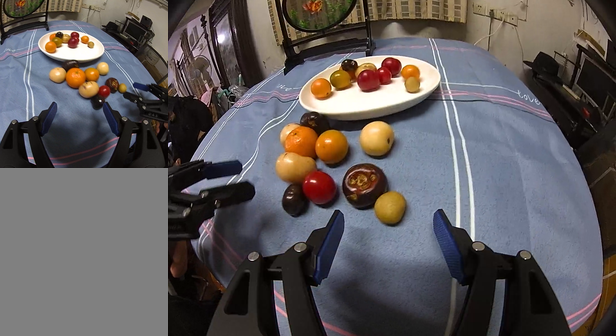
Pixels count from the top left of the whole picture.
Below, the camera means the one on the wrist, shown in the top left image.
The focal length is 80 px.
Query: From this vantage point, how far off is the big dimpled-skin orange at [75, 77]? Report lengths in cm. Roughly is fine. Number only.
Result: 17
Query: From where the camera sits, does the smooth shiny orange tomato-like fruit at [91, 74] lie nearer than pixel [78, 15]?
Result: yep
Query: Measure the speckled pale lumpy fruit at [88, 89] to the big dimpled-skin orange at [75, 77], straight line. Report lengths in cm. Roughly is fine. Number only.
Result: 4
Query: Could you check which is nearer to the camera, pixel [100, 148] or pixel [110, 88]?
Result: pixel [100, 148]
Query: depth of the speckled pale lumpy fruit at [88, 89]
Report lengths in cm. Roughly is fine. Number only.
Result: 15
Query: Tell me which of pixel [109, 130] and pixel [124, 84] sits nearer to the lens.
Result: pixel [109, 130]
Query: Let me know the depth of pixel [67, 79]. Report lengths in cm. Roughly is fine. Number only.
Result: 17
